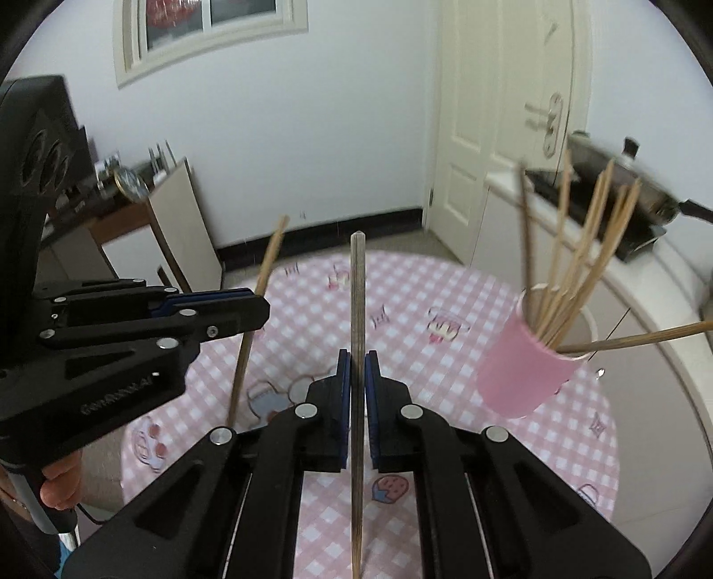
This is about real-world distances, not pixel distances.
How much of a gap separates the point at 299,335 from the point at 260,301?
0.183m

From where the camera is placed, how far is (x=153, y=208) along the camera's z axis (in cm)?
73.0

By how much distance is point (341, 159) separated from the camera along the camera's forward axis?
141.6cm

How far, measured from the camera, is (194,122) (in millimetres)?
1027

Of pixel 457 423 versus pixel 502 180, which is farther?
pixel 502 180

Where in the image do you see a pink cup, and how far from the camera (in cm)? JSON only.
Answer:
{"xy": [523, 369], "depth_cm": 17.7}

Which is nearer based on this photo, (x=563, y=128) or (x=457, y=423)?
(x=457, y=423)

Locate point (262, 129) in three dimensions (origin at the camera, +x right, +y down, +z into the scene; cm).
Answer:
(-47.3, -82.2, 118.3)

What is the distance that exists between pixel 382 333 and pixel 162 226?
93.0cm

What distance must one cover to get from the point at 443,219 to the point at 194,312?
1.657 meters

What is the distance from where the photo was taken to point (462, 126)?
1.126 metres

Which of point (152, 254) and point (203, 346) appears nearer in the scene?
point (203, 346)

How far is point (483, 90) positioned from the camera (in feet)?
2.884

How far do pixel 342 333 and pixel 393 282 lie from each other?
107mm

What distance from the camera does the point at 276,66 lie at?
3.198ft

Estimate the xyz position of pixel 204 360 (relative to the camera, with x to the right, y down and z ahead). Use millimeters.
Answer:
(-177, 83, 283)

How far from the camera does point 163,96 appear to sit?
0.862m

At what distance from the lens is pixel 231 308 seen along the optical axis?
0.117 metres
